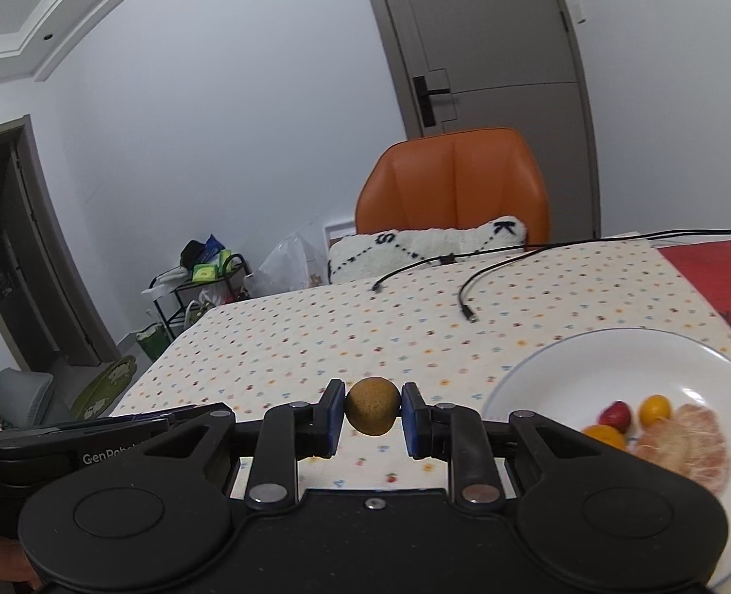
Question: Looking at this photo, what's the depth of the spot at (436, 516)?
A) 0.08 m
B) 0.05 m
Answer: B)

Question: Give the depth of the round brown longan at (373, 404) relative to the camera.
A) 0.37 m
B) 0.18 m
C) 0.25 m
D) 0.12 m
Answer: D)

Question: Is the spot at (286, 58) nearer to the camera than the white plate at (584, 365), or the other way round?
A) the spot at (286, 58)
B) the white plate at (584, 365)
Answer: B)

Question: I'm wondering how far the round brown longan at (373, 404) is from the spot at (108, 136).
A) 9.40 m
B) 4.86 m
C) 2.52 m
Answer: C)

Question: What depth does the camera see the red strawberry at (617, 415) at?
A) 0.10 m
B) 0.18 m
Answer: B)

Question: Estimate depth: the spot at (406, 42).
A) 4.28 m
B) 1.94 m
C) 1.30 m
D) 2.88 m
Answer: C)

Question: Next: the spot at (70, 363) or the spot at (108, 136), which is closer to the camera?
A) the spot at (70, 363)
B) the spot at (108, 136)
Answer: B)

